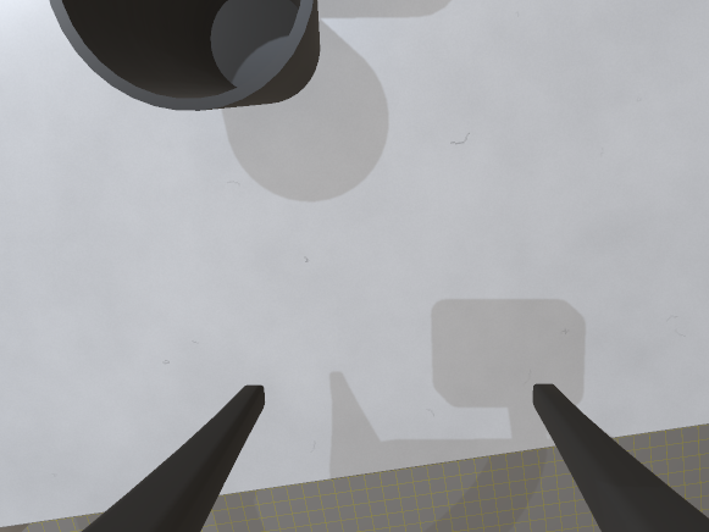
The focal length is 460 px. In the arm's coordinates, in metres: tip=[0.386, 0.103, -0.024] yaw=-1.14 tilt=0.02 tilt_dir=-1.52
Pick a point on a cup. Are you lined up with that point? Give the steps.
Cup: at (190, 20)
Going straight down, the gripper lands at: (393, 312)
Error right in the picture ≈ -0.073 m
Error up in the picture ≈ 0.118 m
Picture right, in the arm's axes = (cos(yaw), sin(yaw)) = (cos(-1.14), sin(-1.14)) = (0.418, -0.909)
Picture up, in the arm's axes = (-sin(yaw), cos(yaw)) = (0.909, 0.418)
Move = error right × picture right + error up × picture up = -0.073 × (0.418, -0.909) + 0.118 × (0.909, 0.418) = (0.077, 0.116) m
Goal = tip + move = (0.386, 0.103) + (0.077, 0.116) = (0.463, 0.219) m
Distance to move = √(0.077² + 0.116²) = 0.139 m
Lined up (within 0.02 m)? 0.139 ≥ 0.02, so no
